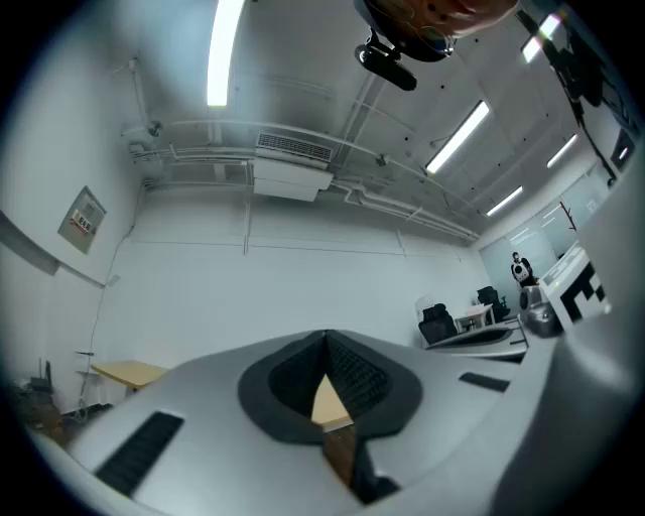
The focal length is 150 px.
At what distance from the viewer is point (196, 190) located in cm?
140.9

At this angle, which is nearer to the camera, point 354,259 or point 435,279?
point 354,259

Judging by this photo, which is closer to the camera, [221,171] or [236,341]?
[236,341]

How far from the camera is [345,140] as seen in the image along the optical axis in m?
1.196

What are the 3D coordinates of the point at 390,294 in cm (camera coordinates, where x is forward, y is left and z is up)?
(182.0, -85.4, -46.7)

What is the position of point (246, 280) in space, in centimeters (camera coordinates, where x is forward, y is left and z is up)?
(130.5, 71.1, -20.7)

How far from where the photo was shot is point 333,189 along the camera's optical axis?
2001 millimetres

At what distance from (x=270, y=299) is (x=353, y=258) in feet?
3.450

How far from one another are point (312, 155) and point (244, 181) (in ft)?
2.946

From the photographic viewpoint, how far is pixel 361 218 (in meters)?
2.156

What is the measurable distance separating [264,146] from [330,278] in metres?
1.434

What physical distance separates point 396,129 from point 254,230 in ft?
6.729

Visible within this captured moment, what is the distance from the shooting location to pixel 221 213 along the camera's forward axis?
1.443 metres

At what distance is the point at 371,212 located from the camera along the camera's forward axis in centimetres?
230.0

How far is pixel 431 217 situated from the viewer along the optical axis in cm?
211.9

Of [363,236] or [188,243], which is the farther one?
[363,236]

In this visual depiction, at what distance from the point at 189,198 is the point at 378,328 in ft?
8.682

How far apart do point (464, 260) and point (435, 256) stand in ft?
5.083

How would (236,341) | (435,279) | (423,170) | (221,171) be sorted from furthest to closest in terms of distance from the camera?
(435,279)
(423,170)
(221,171)
(236,341)

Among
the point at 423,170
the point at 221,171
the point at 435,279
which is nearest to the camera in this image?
the point at 221,171

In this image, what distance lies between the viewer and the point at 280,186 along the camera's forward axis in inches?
59.18

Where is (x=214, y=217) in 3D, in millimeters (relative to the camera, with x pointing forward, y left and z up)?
(1397, 1173, 442)

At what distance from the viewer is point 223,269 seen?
126.0cm
